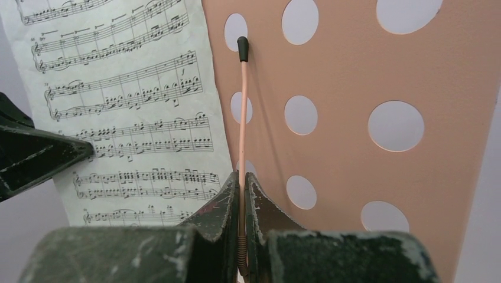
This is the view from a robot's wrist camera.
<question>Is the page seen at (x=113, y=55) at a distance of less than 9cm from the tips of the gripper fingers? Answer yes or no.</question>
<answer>No</answer>
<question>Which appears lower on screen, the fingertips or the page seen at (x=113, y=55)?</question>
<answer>The fingertips</answer>
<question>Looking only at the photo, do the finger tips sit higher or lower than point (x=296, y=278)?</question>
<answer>Higher</answer>
